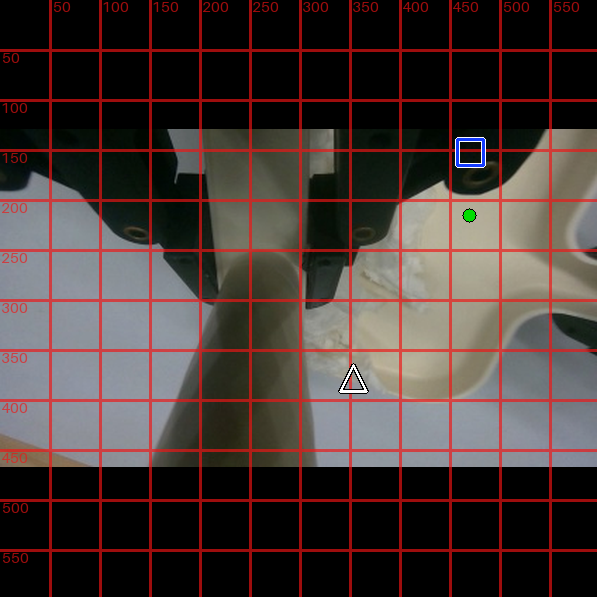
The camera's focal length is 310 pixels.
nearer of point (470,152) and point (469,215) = point (470,152)
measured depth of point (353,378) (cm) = 18.0
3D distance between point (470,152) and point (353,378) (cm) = 14.7
